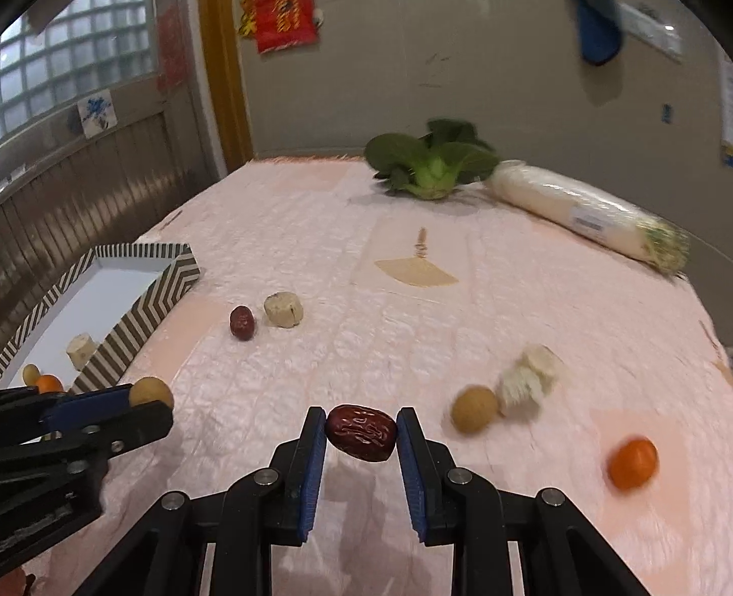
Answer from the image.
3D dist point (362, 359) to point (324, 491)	9.0 centimetres
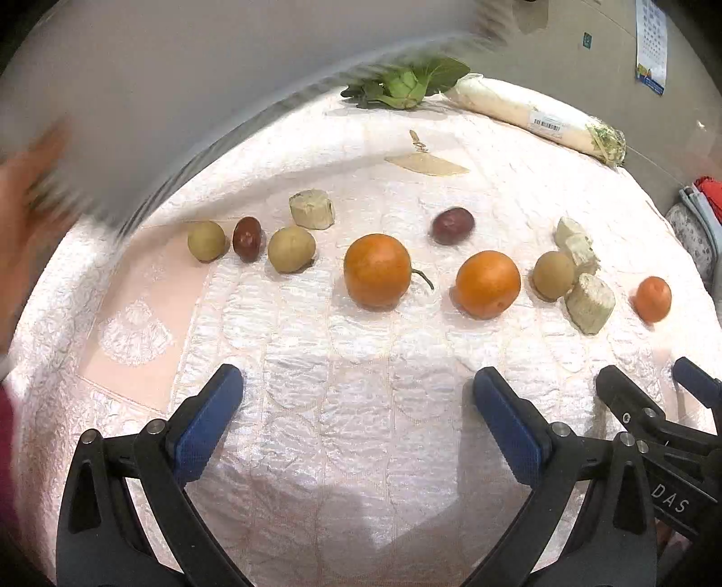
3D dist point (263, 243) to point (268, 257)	2.7 centimetres
